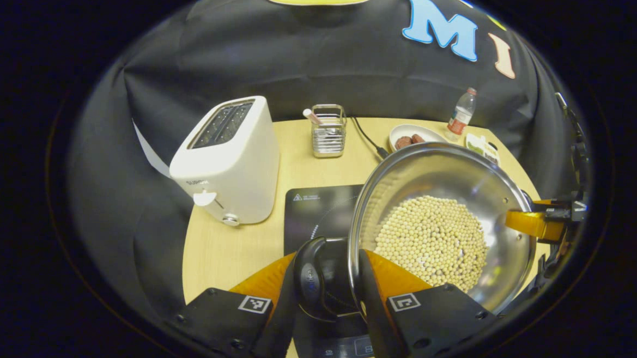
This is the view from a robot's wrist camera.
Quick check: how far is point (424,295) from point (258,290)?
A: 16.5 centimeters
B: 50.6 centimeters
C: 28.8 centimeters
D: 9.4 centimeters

D

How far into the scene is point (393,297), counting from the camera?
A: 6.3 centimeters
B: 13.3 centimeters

A

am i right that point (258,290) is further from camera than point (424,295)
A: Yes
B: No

A

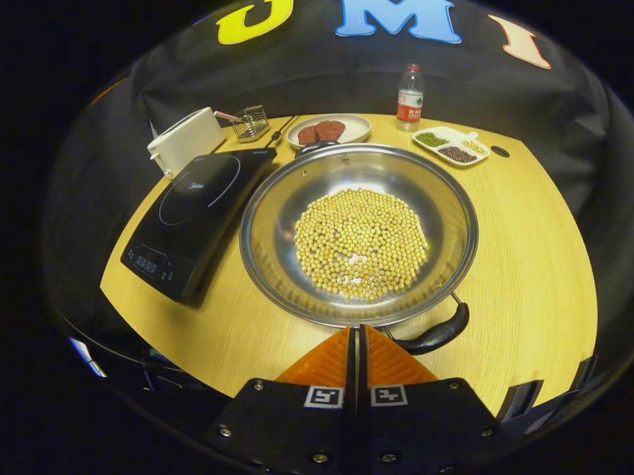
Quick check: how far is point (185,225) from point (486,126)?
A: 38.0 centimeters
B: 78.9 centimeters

B

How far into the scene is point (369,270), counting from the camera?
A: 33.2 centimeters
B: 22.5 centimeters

B

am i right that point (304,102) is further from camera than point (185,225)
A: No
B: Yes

B

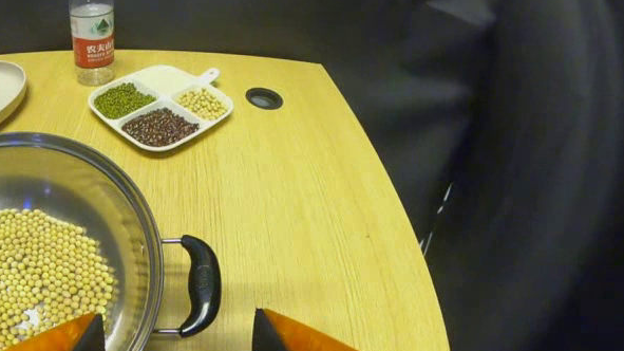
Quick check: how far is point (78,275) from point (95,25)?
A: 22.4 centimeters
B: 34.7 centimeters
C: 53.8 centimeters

B

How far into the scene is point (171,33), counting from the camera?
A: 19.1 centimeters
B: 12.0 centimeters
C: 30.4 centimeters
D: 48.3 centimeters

D

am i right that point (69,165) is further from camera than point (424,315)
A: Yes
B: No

B

